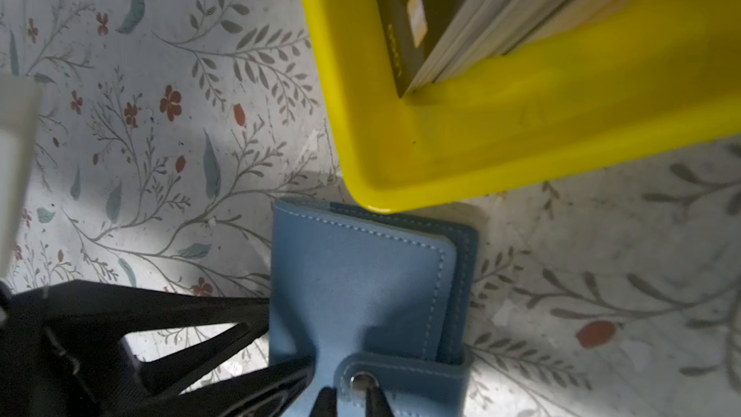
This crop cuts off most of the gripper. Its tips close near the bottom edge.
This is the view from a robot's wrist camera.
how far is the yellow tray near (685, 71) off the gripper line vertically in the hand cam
Approximately 87 millimeters up.
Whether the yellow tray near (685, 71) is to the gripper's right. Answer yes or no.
yes
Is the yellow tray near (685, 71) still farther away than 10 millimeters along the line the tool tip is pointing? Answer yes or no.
yes
